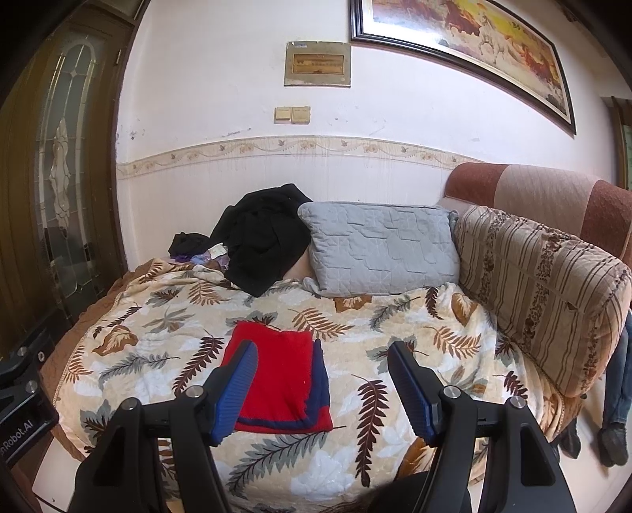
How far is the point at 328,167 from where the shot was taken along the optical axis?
1.057 metres

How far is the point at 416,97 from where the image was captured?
2.969ft

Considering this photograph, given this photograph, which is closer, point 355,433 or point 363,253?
point 355,433

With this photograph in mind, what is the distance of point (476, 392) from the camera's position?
378 mm

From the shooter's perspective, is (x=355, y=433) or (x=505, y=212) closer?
(x=355, y=433)

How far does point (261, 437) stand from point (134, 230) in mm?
1422

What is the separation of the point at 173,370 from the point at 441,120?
1.479 m

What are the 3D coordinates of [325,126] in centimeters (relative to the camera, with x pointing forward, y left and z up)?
(97.8, -2.4, 71.2)

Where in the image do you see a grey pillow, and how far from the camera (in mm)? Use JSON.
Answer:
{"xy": [379, 252], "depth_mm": 795}

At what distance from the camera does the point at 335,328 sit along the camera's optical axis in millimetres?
633

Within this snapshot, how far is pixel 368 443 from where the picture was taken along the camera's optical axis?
1.053 ft

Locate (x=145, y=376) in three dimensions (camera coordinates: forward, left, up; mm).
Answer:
(384, 372, -209)

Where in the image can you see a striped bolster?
(541, 284)

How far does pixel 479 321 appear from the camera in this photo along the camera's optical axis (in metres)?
0.600

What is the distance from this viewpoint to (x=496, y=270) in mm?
625

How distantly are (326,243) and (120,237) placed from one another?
1218mm

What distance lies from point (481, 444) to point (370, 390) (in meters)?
0.252

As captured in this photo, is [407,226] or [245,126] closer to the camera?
[407,226]

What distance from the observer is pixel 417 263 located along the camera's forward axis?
0.795m
